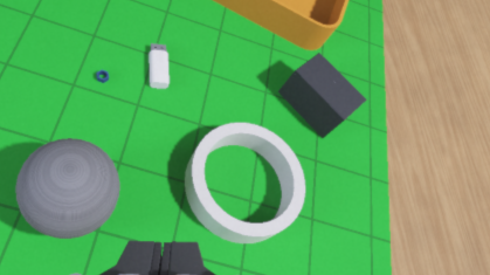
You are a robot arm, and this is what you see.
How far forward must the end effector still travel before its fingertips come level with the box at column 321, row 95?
10in

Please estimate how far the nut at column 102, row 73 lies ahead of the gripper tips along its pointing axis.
10in

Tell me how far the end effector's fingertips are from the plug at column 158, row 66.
10in

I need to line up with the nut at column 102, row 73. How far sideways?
left by 3in

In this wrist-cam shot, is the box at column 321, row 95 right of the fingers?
yes

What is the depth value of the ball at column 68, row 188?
10in

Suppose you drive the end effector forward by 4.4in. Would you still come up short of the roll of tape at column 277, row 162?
yes

